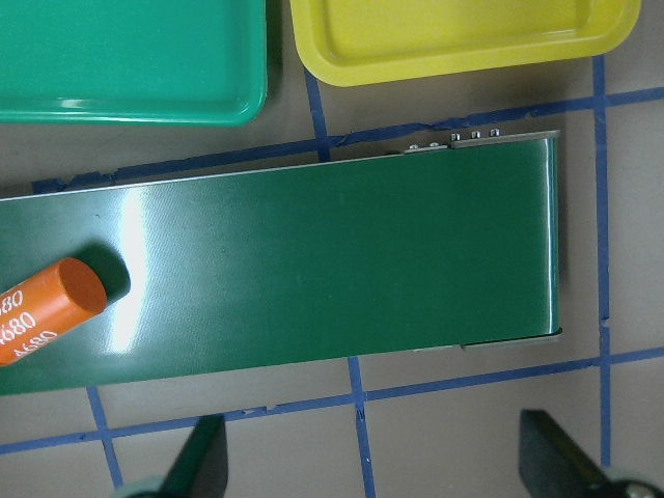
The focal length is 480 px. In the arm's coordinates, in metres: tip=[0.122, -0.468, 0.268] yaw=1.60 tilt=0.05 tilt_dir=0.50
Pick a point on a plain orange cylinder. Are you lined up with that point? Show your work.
Plain orange cylinder: pixel (63, 296)
Where the gripper would land: (344, 284)
Offset right in the picture ≈ -0.195 m
Offset up in the picture ≈ 0.003 m
Picture right, in the arm's axes = (cos(yaw), sin(yaw)) = (cos(1.60), sin(1.60)) = (-0.029, 1.000)
Picture up, in the arm's axes = (-sin(yaw), cos(yaw)) = (-1.000, -0.029)
Move = offset right × picture right + offset up × picture up = -0.195 × (-0.029, 1.000) + 0.003 × (-1.000, -0.029) = (0.003, -0.195) m
Target = tip + move = (0.122, -0.468) + (0.003, -0.195) = (0.125, -0.663) m
Distance to move = √(0.003² + (-0.195)²) = 0.195 m
Lined up (within 0.02 m)? 0.195 ≥ 0.02, so no
